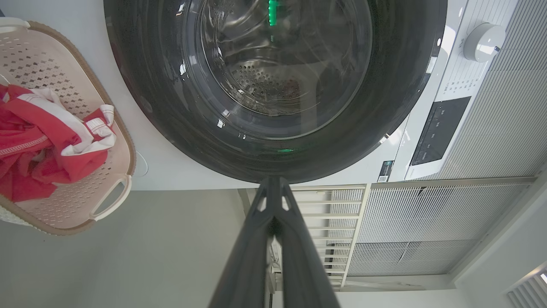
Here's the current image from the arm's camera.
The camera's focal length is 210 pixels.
Need to know if pixel x=83, y=72 is further from the camera than pixel x=59, y=190. Write 1 for yes and 0 for no.
0
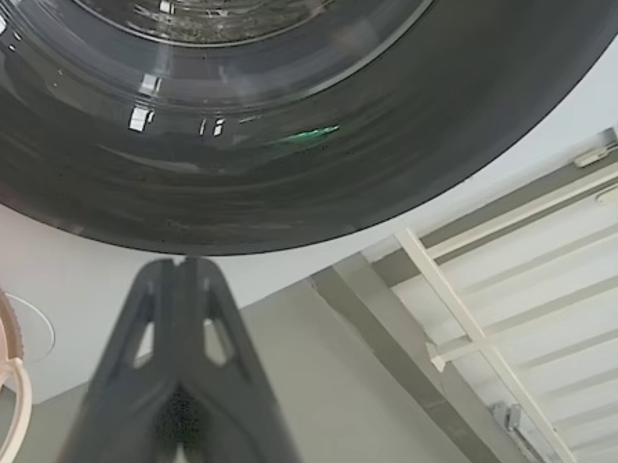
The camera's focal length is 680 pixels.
Need to know if pixel x=395, y=207 is further from the camera than pixel x=609, y=375. Write 1 for yes and 0 for no.
0
